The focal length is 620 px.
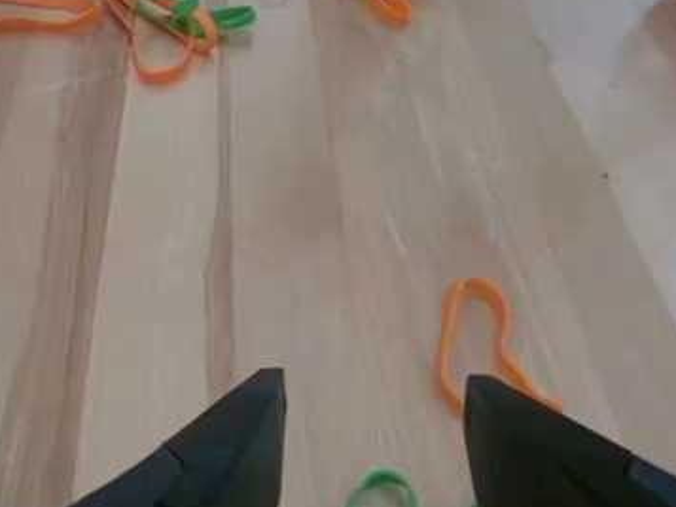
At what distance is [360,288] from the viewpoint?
0.779 ft

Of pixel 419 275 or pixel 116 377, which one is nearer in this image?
pixel 116 377

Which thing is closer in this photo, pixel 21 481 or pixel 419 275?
pixel 21 481

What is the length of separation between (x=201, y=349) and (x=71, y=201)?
0.08m

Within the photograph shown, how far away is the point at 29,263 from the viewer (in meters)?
0.21

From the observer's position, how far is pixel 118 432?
184mm

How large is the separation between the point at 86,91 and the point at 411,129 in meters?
0.15

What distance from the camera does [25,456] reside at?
173mm

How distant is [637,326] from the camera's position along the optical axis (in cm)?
25.5

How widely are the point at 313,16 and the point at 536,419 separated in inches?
12.24

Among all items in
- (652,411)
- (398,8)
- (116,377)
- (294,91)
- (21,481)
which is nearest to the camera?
(21,481)

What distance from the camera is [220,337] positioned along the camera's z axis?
211 mm

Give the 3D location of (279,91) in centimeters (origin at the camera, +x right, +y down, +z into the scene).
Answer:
(-2.9, -7.8, 30.2)

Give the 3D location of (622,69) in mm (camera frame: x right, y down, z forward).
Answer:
(174, -113, 384)

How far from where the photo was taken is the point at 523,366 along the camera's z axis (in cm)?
23.0

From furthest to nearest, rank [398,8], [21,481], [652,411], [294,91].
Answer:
[398,8]
[294,91]
[652,411]
[21,481]

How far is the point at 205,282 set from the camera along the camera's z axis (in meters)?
0.22

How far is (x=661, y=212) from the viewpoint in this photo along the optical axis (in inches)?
12.03

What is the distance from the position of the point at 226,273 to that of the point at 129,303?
3.7 centimetres

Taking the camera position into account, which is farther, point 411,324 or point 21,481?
point 411,324

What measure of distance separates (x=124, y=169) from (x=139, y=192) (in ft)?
0.05

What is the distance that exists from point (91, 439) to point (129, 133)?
137 mm

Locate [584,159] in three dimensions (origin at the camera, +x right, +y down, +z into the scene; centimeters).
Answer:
(12.6, -4.8, 31.9)
